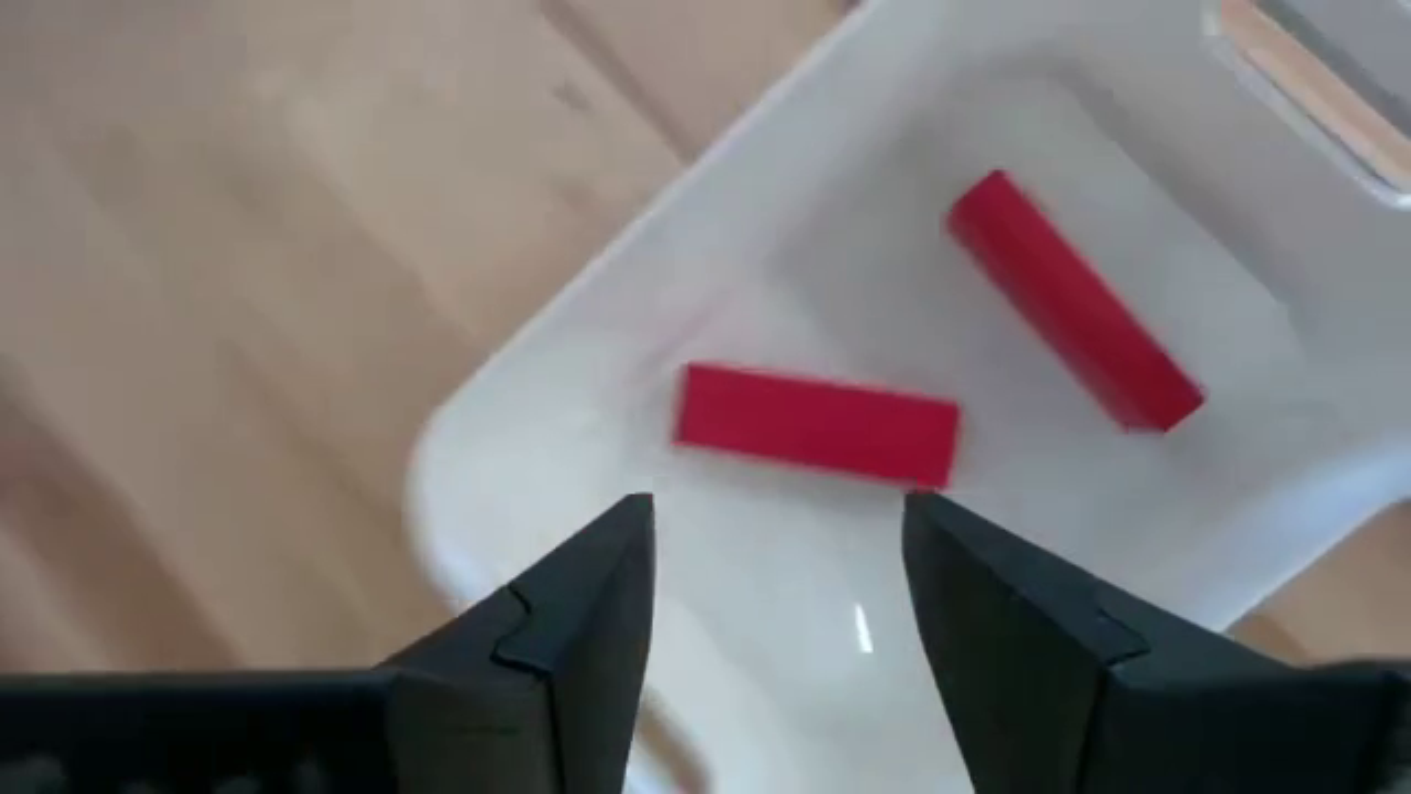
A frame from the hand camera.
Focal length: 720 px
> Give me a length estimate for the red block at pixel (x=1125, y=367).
~0.079 metres.
